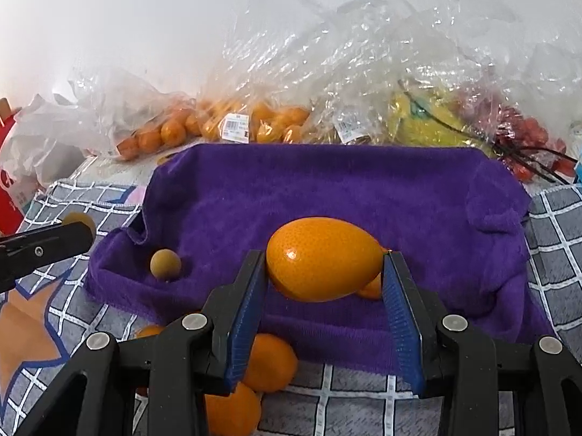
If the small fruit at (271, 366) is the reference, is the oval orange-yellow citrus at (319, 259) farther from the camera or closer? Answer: closer
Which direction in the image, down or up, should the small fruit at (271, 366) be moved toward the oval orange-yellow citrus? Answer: up
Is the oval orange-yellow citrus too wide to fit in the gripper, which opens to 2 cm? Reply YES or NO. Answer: YES
